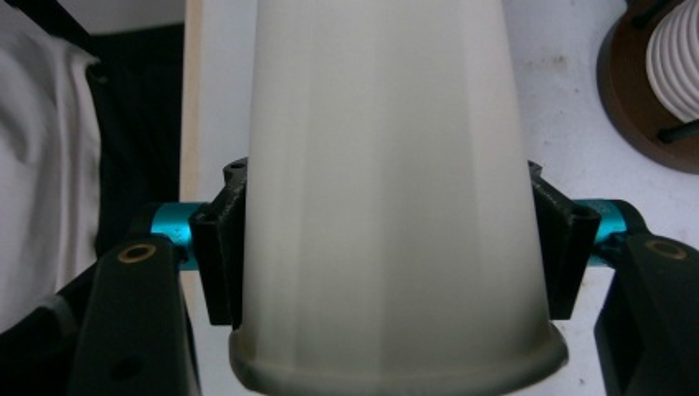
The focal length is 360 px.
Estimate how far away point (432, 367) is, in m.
0.06
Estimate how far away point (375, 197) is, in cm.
6.6
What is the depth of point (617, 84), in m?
0.19
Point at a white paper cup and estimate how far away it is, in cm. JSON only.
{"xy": [388, 165], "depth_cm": 6.7}
